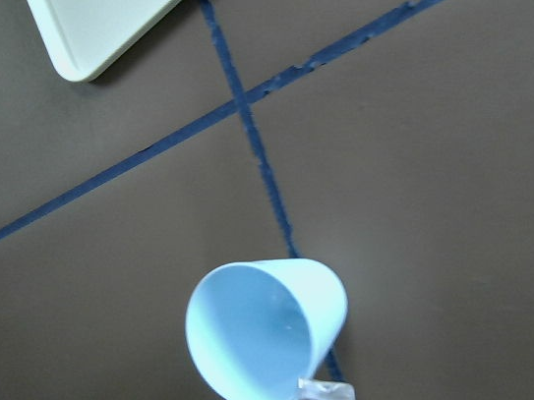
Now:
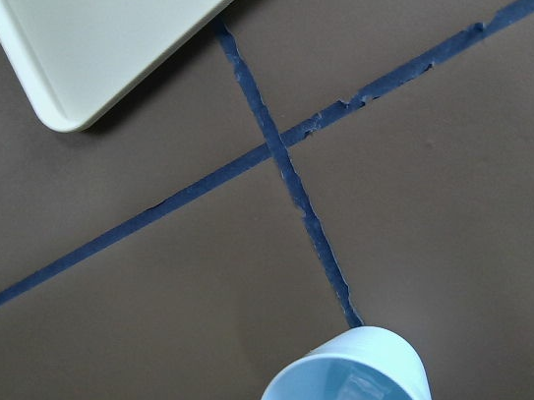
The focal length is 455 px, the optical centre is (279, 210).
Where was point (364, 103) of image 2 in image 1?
[313, 68]
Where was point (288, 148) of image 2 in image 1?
[251, 105]
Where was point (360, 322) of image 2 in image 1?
[298, 256]
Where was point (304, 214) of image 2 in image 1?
[260, 163]
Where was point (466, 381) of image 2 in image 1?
[376, 309]
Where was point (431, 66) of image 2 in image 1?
[368, 38]
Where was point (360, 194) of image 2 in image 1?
[305, 147]
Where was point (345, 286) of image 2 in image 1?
[289, 226]
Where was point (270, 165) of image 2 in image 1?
[236, 119]
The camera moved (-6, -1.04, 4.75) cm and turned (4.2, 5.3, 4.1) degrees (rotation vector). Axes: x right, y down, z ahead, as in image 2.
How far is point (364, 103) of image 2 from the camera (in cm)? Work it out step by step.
Same point in image 1: (313, 68)
Lens distortion: small
Corrected for the turn = (313, 68) rotated by (-4.2, -5.3, -4.1) degrees = (262, 104)
Parallax in x = 262 - 364 = -102 px
Pixels from centre = 262 - 279 = -17 px
Depth = (focal length · move right - pixels from centre · move ahead) / parallax = (455 · (-6) - (-17) · 4.75) / (-102) = (-2730 - (-80.75)) / (-102) = -2649.25 / (-102) = 26.0 cm
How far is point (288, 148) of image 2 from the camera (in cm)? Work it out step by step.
Same point in image 1: (251, 105)
Lens distortion: small
Corrected for the turn = (251, 105) rotated by (-4.2, -5.3, -4.1) degrees = (203, 142)
Parallax in x = 203 - 288 = -85 px
Pixels from centre = 203 - 279 = -76 px
Depth = (focal length · move right - pixels from centre · move ahead) / parallax = (455 · (-6) - (-76) · 4.75) / (-85) = (-2730 - (-361)) / (-85) = -2369 / (-85) = 27.9 cm
